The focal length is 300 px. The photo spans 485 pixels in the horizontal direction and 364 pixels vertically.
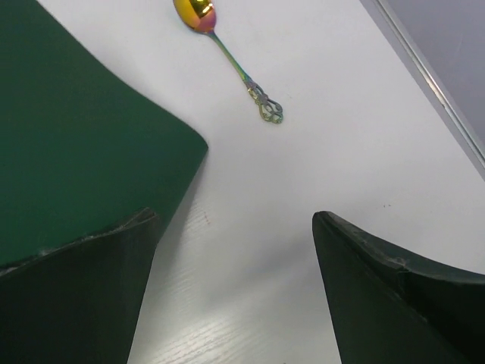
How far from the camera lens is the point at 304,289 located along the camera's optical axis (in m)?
0.304

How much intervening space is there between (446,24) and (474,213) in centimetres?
23.6

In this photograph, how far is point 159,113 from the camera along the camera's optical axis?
1.049 ft

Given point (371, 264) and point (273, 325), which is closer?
point (371, 264)

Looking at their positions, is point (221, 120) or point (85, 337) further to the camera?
point (221, 120)

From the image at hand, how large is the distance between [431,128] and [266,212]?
22.5cm

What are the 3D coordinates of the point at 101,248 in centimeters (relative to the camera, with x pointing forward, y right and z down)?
(9.2, -4.3, 2.1)

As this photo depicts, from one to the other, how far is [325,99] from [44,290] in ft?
1.116

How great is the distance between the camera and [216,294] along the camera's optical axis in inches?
11.67

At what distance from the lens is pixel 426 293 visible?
0.198ft

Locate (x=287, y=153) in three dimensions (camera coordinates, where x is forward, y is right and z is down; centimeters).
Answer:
(33.2, 5.1, -2.9)

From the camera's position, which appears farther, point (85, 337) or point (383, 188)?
point (383, 188)

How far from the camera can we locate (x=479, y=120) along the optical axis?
381mm

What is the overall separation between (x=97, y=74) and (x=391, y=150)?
0.338 metres

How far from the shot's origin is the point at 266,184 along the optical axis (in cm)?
32.3

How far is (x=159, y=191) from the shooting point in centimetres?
27.0

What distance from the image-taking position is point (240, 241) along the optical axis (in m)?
0.309
